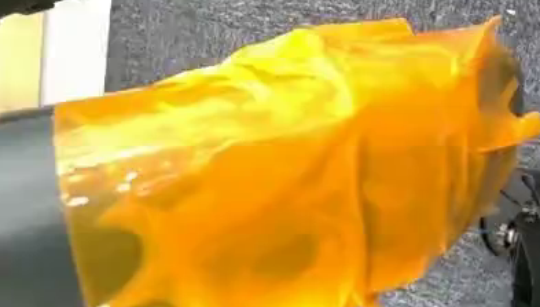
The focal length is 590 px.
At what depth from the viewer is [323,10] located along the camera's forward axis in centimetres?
41.9

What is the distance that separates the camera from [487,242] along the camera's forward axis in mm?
365

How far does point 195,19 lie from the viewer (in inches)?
20.17

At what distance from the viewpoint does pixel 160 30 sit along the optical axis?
550mm

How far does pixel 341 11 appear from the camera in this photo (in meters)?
0.410

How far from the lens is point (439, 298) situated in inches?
15.86
